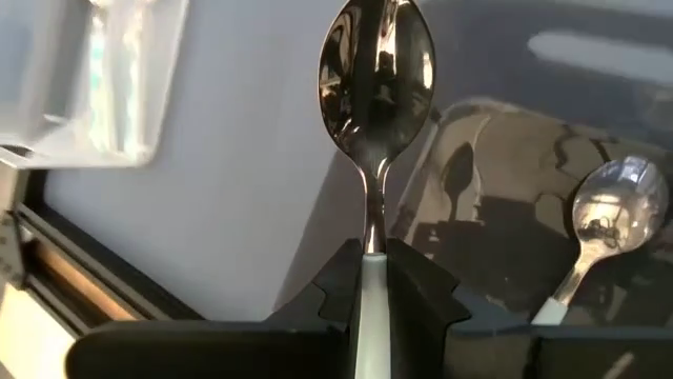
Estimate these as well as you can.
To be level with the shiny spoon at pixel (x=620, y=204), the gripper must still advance three centimetres.
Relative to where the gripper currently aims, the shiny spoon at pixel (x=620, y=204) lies ten centimetres to the right and zero centimetres up.
